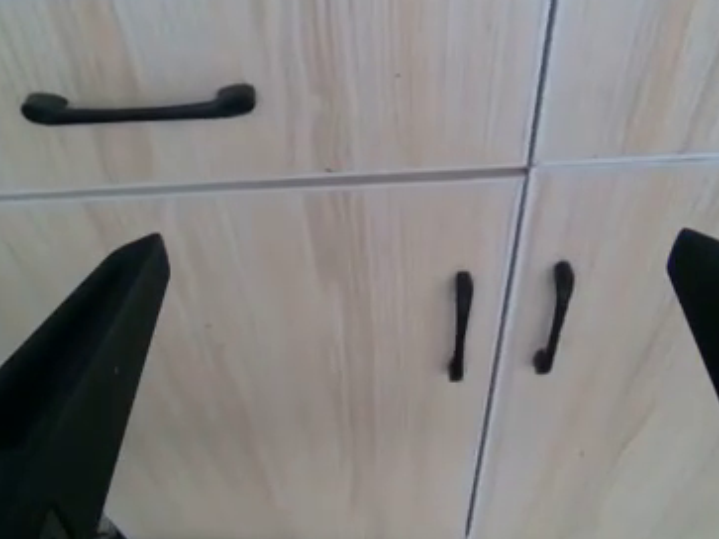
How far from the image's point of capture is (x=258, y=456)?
64.7cm

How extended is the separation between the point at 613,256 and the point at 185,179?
0.309m

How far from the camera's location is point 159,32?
13.24 inches

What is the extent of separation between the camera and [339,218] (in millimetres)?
434

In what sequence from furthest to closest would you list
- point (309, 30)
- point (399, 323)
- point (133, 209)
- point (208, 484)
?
point (208, 484) > point (399, 323) > point (133, 209) > point (309, 30)

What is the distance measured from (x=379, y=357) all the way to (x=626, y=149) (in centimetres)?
25.6

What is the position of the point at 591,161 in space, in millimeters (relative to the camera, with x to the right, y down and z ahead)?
(150, -70, 413)

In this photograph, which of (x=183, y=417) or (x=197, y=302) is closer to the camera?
(x=197, y=302)

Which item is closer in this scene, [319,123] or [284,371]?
[319,123]

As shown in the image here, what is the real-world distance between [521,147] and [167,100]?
0.701ft

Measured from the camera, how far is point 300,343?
1.710 ft

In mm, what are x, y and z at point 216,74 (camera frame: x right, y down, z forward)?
(-77, -106, 353)

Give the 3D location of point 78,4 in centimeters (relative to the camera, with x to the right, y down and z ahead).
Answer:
(-14.1, -13.3, 32.6)

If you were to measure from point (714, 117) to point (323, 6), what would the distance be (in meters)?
0.252

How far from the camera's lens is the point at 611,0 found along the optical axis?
13.29 inches

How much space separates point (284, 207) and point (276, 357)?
0.528 ft

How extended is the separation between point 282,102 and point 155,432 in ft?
1.238

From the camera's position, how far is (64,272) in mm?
452

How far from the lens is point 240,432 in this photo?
614mm

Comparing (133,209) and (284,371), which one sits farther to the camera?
(284,371)

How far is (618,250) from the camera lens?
469 millimetres

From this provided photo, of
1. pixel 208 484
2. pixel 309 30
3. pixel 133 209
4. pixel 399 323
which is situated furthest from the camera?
pixel 208 484

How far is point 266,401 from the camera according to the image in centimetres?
57.8
